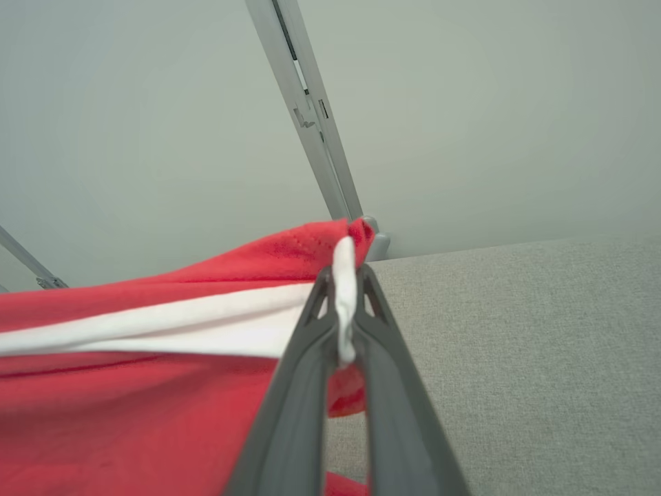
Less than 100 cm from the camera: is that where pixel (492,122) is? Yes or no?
yes
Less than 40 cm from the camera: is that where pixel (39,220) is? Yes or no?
no
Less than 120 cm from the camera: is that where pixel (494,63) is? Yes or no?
yes
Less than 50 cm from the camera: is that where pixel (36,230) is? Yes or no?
no
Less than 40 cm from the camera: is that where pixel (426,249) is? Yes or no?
no
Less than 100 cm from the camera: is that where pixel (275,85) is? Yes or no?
yes
